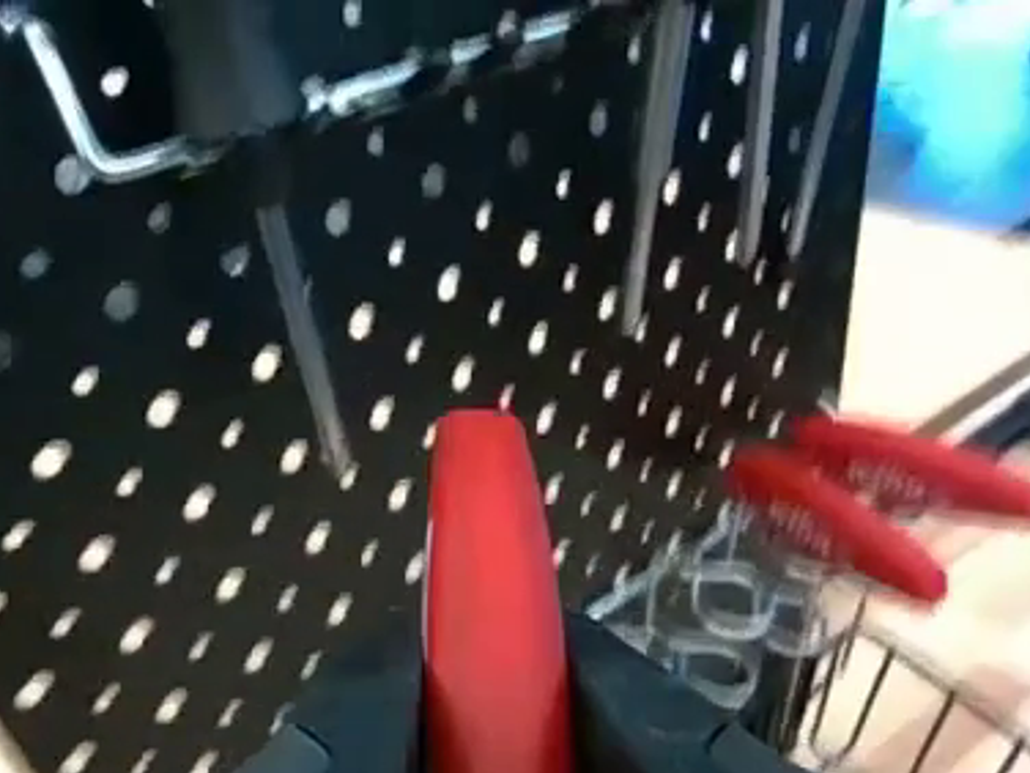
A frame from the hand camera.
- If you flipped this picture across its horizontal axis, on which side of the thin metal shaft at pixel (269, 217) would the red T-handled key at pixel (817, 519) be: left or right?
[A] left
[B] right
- B
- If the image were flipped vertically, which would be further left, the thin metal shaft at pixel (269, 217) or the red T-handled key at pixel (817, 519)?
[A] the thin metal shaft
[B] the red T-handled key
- A
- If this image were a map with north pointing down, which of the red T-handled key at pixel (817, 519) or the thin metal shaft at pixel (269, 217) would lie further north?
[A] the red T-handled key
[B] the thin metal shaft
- A
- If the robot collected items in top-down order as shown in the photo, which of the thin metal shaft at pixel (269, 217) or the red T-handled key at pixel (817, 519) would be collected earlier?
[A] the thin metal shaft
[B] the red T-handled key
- A
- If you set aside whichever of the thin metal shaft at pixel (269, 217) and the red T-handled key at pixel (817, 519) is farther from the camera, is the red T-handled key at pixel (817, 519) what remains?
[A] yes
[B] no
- B
